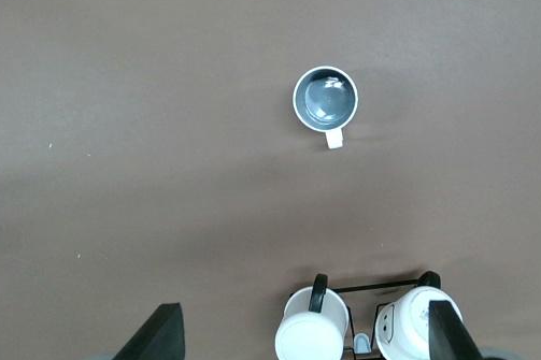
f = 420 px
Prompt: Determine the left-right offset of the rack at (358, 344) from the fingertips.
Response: Right by 0.046 m

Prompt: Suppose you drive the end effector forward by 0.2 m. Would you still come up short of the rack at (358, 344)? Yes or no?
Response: Yes

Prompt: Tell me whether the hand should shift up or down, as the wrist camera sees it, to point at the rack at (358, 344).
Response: Down

